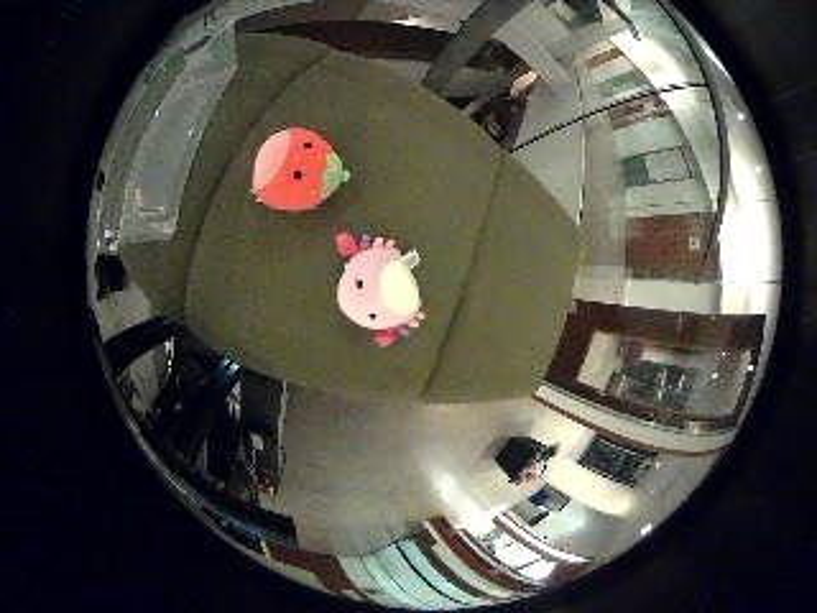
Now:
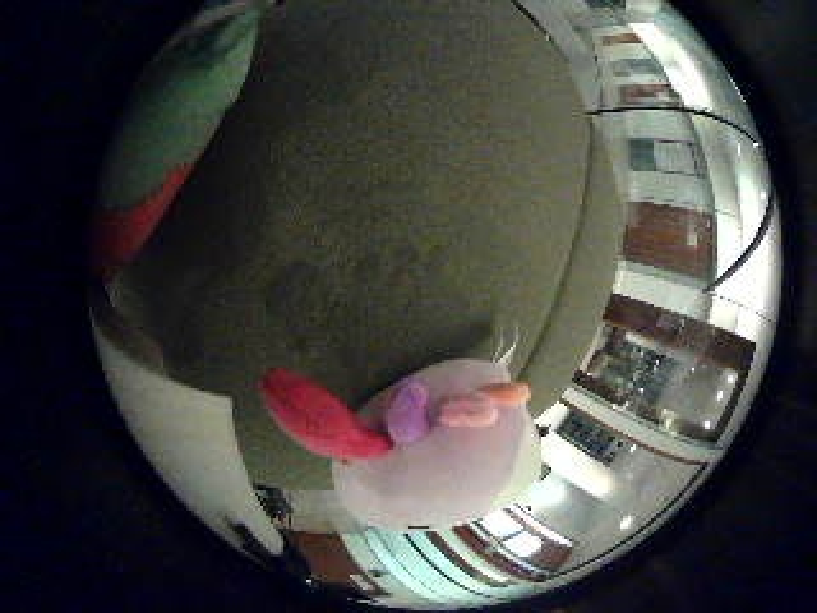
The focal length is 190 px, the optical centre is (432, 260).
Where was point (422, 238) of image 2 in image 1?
[381, 220]
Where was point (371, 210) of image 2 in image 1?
[366, 211]
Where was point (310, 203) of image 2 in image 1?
[350, 208]
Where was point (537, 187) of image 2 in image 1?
[435, 203]
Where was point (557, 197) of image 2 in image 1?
[454, 207]
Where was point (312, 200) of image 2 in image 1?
[350, 208]
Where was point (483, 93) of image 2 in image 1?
[404, 171]
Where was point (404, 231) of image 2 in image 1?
[375, 218]
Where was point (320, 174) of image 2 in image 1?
[353, 202]
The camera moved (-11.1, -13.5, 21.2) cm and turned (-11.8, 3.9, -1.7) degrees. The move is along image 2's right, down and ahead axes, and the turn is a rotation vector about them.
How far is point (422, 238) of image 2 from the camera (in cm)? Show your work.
Match in image 1: (381, 220)
Lens distortion: small
Without the rotation = (381, 220) rotated by (11.8, -3.9, 1.7) degrees = (365, 173)
Shift in y = 173 - 238 = -65 px
Pixels from centre = 173 - 260 = -87 px
Depth = (focal length × move down - pixels from centre × move ahead) / shift = (190 × (-13.5) - (-87) × 21.2) / (-65) = (-2565 - (-1844.4)) / (-65) = -720.6 / (-65) = 11.1 cm
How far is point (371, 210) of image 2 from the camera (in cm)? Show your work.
Match in image 1: (366, 211)
Lens distortion: small
Without the rotation = (366, 211) rotated by (11.8, -3.9, 1.7) degrees = (347, 162)
Shift in y = 162 - 210 = -48 px
Pixels from centre = 162 - 260 = -98 px
Depth = (focal length × move down - pixels from centre × move ahead) / shift = (190 × (-13.5) - (-98) × 21.2) / (-48) = (-2565 - (-2077.6)) / (-48) = -487.4 / (-48) = 10.2 cm
